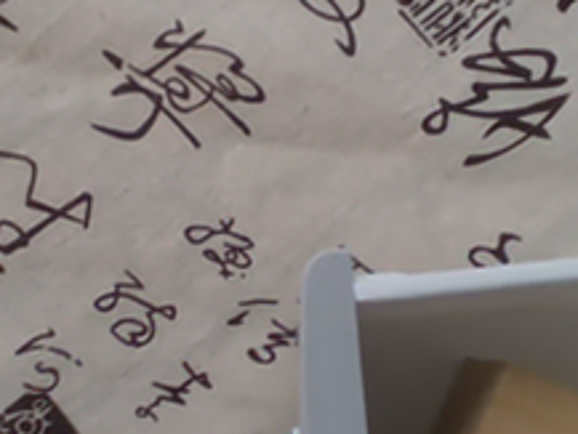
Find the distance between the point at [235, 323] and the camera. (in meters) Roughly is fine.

0.33

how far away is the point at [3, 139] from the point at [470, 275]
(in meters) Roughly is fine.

0.13

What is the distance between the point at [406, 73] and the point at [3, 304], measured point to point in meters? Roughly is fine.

0.13

